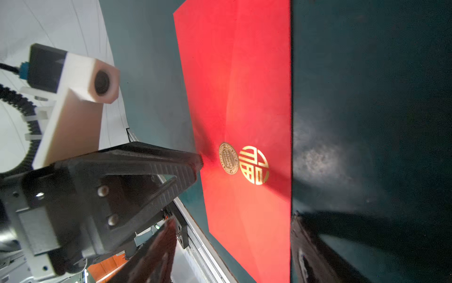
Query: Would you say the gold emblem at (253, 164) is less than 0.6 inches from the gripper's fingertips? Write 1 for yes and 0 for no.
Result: 0
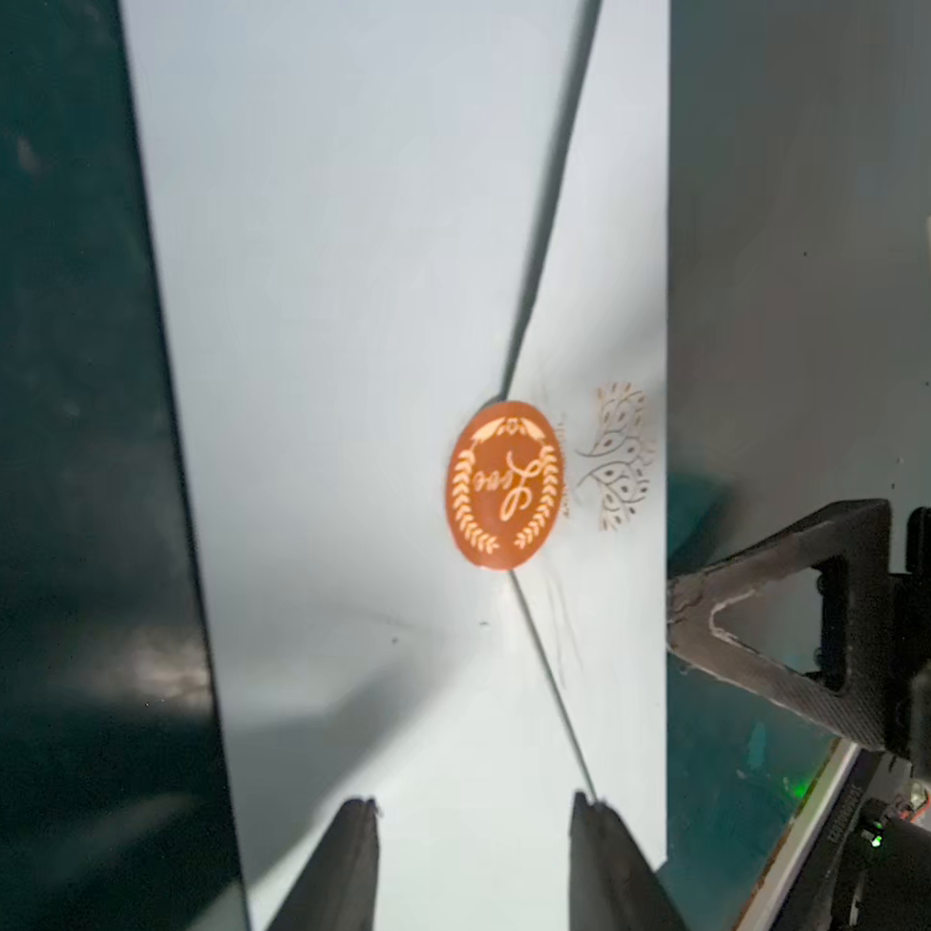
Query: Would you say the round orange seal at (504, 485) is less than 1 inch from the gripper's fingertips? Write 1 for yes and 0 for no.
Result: 0
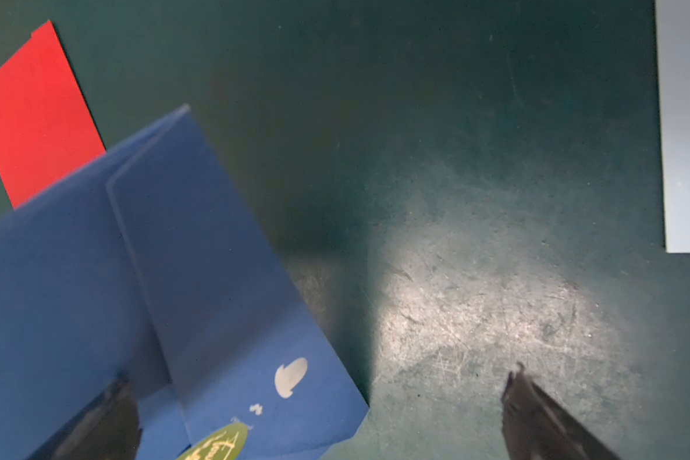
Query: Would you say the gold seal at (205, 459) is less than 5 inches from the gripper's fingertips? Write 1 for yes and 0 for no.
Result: 1
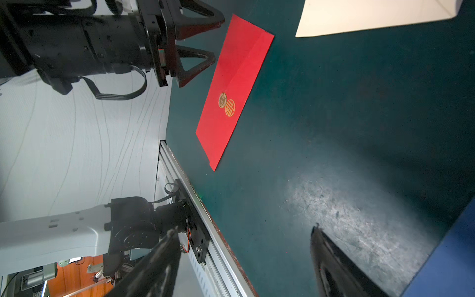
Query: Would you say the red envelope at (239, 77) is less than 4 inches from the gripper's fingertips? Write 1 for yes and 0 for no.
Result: 0
